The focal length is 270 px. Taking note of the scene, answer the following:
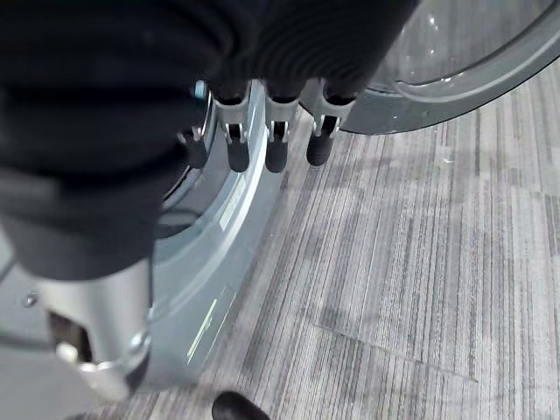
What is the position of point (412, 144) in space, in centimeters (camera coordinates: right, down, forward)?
(32.9, -19.2, 65.2)

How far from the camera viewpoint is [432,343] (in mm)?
470

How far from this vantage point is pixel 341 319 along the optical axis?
0.496m

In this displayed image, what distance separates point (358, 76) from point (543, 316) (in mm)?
630

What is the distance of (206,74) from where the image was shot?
6.3cm

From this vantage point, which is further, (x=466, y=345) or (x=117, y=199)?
(x=466, y=345)

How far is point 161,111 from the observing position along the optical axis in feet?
0.198

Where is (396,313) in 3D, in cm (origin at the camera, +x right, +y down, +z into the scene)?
(22.1, 15.8, 49.3)

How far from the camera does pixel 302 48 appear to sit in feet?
0.224

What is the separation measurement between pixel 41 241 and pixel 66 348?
0.140ft

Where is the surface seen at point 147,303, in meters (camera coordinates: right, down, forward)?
(-0.041, 0.025, 0.090)

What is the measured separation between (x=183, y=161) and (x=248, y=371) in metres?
0.485

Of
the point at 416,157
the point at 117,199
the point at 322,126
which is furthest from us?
the point at 416,157

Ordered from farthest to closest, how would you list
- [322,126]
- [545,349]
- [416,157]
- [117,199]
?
1. [416,157]
2. [545,349]
3. [322,126]
4. [117,199]

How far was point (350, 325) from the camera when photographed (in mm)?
490

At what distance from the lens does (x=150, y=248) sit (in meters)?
0.078

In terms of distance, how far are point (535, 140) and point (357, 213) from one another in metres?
0.465

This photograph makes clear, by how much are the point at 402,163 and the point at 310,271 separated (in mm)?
337

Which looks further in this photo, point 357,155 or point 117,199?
point 357,155

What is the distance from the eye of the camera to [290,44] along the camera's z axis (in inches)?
2.60

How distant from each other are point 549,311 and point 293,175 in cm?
54.3

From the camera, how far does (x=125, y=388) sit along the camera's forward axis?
0.100 meters

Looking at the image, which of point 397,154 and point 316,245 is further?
point 397,154
